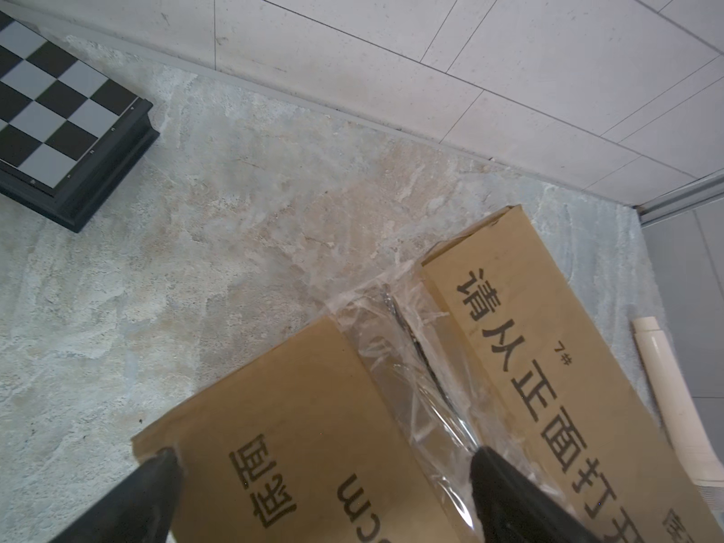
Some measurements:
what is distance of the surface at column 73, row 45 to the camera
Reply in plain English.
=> 11.4 inches, roughly.
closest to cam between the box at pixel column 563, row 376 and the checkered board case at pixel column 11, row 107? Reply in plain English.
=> It looks like the box is nearer.
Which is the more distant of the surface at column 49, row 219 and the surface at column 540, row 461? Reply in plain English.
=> It's the surface at column 49, row 219.
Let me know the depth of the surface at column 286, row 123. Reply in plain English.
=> I'd estimate 14.5 inches.
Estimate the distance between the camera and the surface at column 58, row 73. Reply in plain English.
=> It's about 9.4 inches away.
